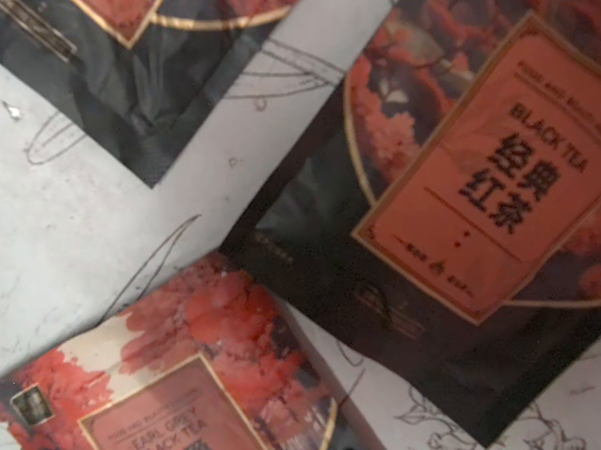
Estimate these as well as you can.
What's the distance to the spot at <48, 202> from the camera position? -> Looks like 0.111 meters.
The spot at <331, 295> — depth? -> Looks like 0.121 meters.
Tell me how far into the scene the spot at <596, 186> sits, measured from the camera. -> Roughly 0.119 meters from the viewpoint.
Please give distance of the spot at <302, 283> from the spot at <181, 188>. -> About 0.034 meters.
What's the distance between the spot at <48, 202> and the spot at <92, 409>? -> About 0.051 meters.
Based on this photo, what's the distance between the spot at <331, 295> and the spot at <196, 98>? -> roughly 0.051 meters
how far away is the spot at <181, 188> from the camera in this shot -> The camera is 0.113 meters from the spot at <181, 188>.
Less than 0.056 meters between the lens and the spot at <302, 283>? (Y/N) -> N
